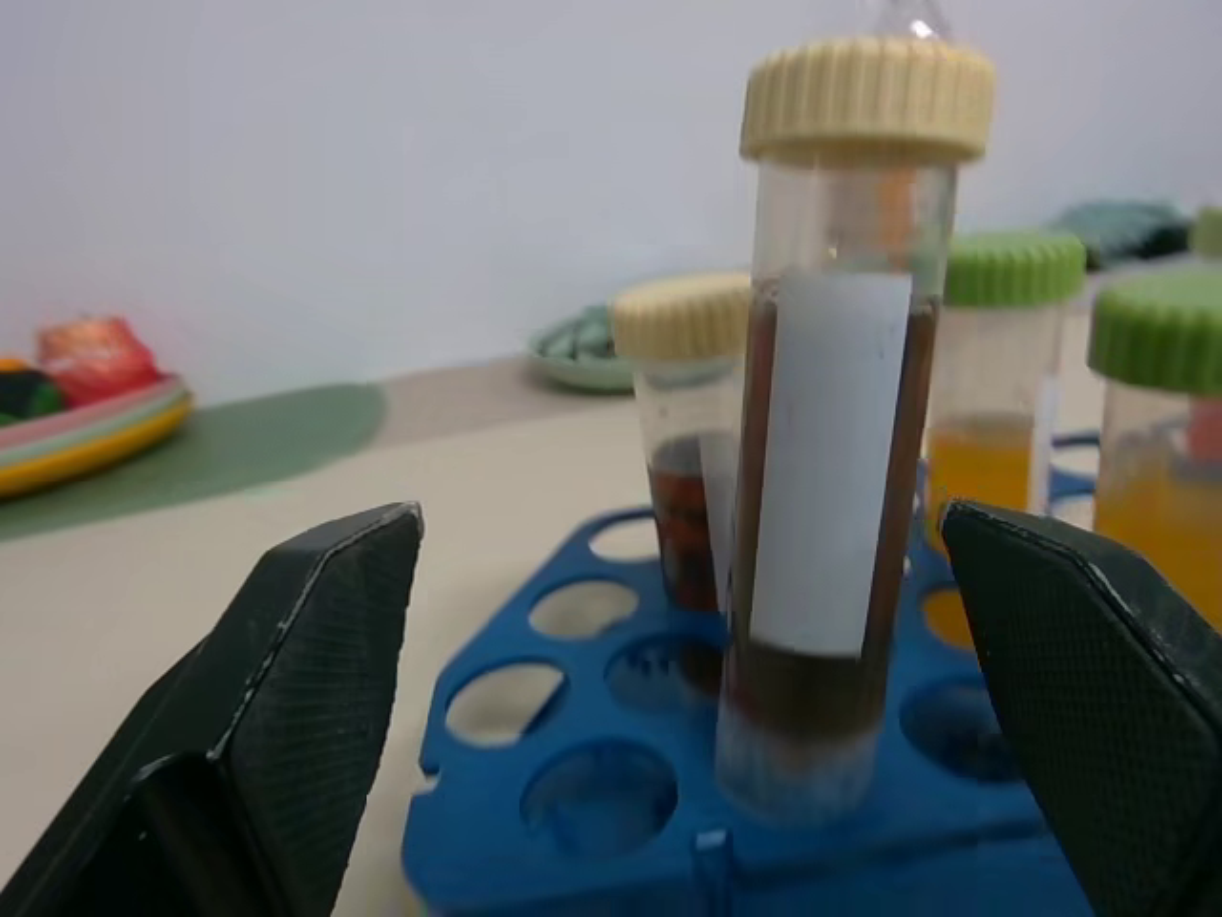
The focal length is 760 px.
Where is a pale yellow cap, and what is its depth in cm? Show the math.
Pixel: (850, 100)
Opposite edges: (748, 99), (992, 103)
Size in pixels = √((992 - 748)² + (103 - 99)²) = 244 px
Physical size ≈ 3.0 cm
Distance = focal length · physical size / size in pixels = 760 · 3.0 / 244 = 9.3 cm
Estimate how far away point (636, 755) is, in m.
0.143
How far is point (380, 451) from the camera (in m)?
0.482
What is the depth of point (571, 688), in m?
0.163
